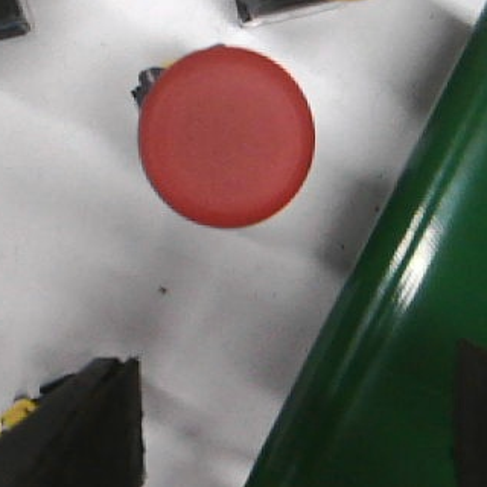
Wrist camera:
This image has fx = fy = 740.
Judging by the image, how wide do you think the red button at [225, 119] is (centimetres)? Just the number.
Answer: 3.8
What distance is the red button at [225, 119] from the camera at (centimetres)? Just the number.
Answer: 15.9
